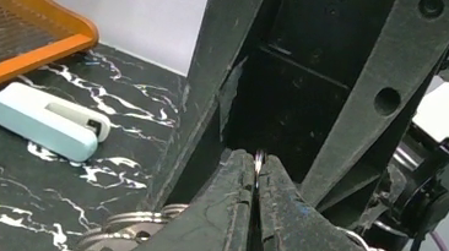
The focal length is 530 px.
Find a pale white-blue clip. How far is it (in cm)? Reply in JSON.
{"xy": [65, 126], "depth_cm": 48.7}
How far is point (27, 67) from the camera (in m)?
0.56
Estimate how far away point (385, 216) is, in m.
0.45
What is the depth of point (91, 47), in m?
0.66
